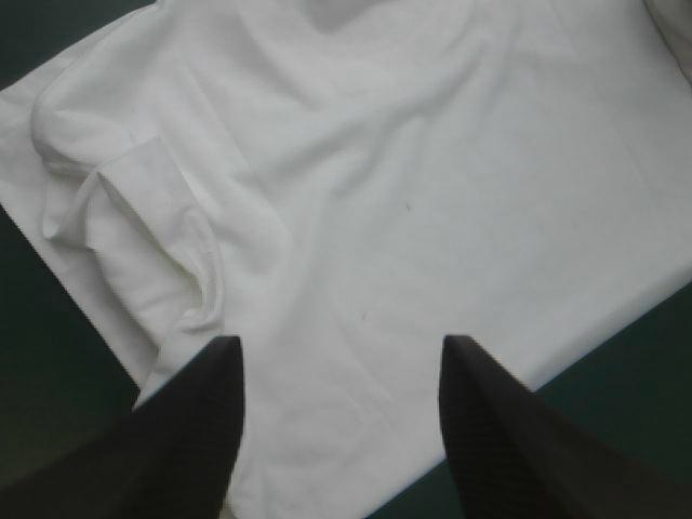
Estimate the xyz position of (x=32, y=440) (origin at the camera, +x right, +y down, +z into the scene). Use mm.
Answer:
(-168, 114, 295)

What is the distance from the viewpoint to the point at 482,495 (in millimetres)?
92

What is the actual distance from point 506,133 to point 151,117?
0.228 meters

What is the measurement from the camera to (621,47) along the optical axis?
0.386 metres

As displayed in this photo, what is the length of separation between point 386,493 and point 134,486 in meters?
0.290

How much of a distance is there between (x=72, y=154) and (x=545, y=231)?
0.296 m

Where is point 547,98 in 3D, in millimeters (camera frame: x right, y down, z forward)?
(141, -92, 370)

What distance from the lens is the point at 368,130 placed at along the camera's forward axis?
344 millimetres

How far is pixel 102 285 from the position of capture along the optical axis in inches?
12.04

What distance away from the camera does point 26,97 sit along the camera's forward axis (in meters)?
0.313

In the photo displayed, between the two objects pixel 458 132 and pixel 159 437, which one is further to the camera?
pixel 458 132

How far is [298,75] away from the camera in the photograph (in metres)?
0.339

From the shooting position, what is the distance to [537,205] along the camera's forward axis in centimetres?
35.9

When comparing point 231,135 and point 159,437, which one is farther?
point 231,135

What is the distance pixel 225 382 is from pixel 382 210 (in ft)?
0.813

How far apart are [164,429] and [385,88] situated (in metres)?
0.302

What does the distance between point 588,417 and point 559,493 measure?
12.93 inches

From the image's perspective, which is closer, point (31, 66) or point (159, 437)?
point (159, 437)

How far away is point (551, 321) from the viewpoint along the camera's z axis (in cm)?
35.0

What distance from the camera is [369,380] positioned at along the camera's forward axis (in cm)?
32.8

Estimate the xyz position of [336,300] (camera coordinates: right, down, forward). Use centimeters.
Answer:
(-0.3, 4.2, 32.9)
